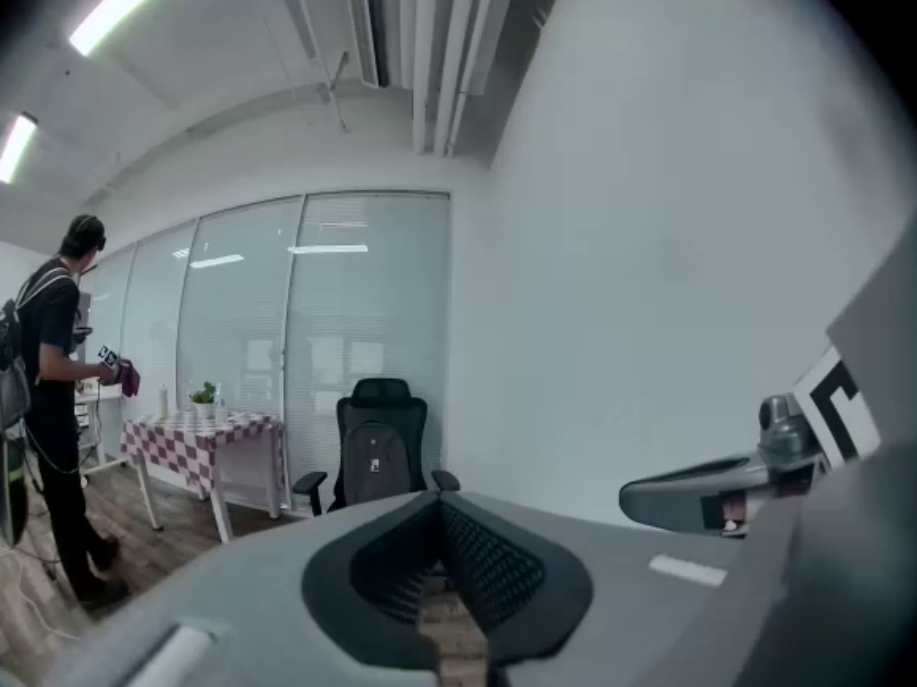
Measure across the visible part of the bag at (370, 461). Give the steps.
Actual size ≈ 33.1 cm
Edge pixels: (345, 465), (408, 456)
Apparent size = √((408 - 345)² + (465 - 456)²) = 64 px
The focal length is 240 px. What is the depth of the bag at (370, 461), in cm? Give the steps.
Depth = focal length · actual size / apparent size = 240 · 33.1 / 64 = 124.1 cm
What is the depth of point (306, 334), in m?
1.49
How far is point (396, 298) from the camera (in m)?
1.52
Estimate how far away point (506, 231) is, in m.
1.29
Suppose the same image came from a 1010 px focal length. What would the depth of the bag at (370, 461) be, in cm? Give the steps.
Depth = focal length · actual size / apparent size = 1010 · 33.1 / 64 = 522.4 cm
